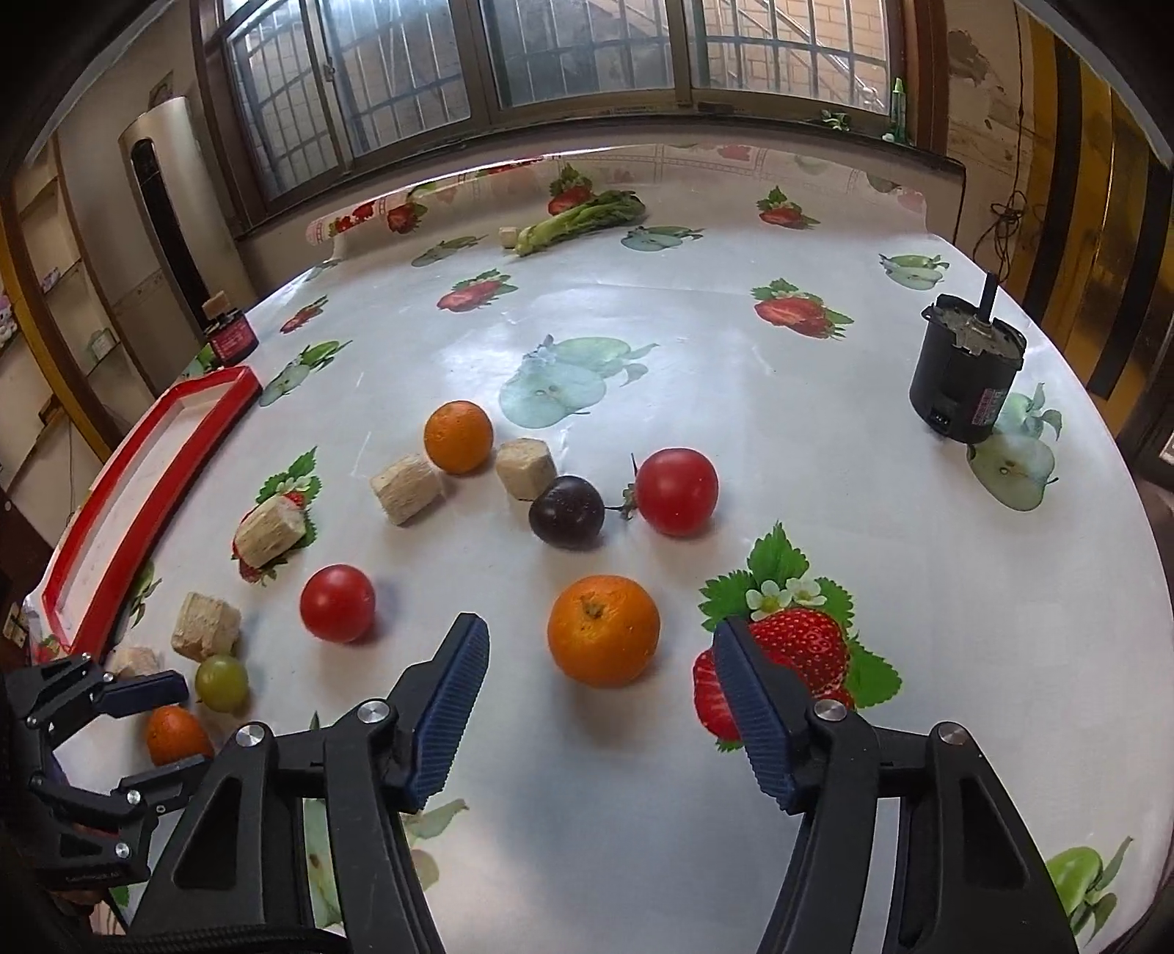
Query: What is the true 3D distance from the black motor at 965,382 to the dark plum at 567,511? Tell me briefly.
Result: It comes to 21 centimetres.
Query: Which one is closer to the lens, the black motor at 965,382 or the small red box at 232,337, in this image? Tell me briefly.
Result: The black motor is nearer.
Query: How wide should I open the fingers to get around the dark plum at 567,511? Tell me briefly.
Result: Somewhere near 3 centimetres.
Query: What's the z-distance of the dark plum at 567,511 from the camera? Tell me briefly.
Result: Looks like 17 centimetres.
